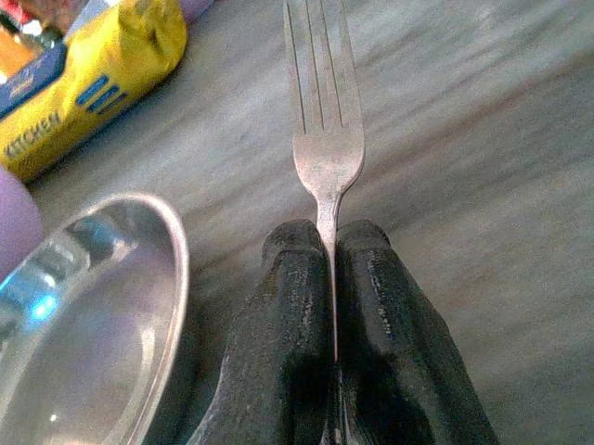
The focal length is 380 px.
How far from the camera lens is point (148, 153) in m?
0.254

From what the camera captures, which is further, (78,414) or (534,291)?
(78,414)

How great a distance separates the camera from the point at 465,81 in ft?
0.445

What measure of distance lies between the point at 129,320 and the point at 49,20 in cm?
43.1

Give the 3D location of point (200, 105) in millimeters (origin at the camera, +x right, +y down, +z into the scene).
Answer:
(-65, -76, 255)

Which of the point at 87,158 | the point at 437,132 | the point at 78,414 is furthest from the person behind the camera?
the point at 87,158

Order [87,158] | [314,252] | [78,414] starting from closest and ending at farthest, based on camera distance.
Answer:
[314,252]
[78,414]
[87,158]

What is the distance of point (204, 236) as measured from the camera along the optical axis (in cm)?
16.6

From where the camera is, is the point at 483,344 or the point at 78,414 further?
the point at 78,414

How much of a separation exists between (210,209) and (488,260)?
0.122 metres

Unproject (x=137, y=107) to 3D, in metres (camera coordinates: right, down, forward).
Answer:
(-0.135, -0.094, 0.319)

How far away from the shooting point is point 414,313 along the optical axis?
64 millimetres

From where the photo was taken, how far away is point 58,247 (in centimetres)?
18.6

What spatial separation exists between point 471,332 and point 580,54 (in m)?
0.095

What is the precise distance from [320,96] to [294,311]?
9.8 centimetres

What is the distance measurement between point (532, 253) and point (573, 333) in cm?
2.0

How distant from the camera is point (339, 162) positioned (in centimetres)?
12.4

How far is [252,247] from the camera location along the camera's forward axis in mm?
145

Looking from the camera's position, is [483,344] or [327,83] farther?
[327,83]

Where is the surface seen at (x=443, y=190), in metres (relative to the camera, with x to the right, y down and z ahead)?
(0.046, -0.008, 0.115)

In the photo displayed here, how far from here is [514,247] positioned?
0.310ft

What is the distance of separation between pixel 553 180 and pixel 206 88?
22.7 centimetres

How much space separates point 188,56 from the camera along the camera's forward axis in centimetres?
32.3
